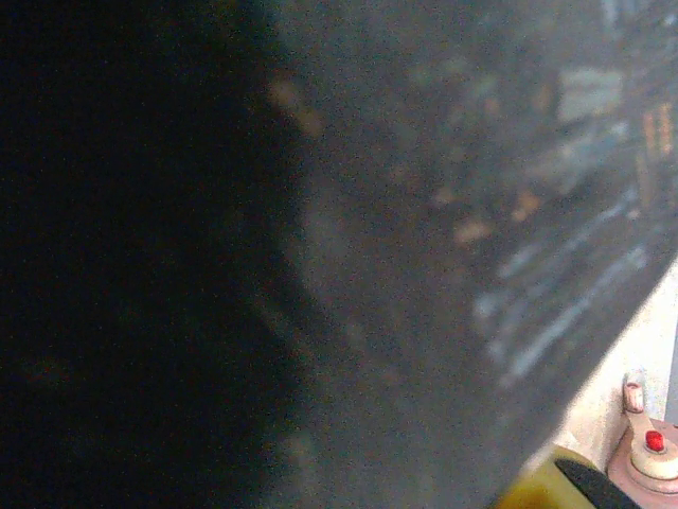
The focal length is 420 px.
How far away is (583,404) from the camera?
258 mm

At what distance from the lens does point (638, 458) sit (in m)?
0.269

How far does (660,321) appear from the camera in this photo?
368mm

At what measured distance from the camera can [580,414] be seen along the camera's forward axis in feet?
0.837

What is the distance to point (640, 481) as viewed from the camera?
26.7 cm
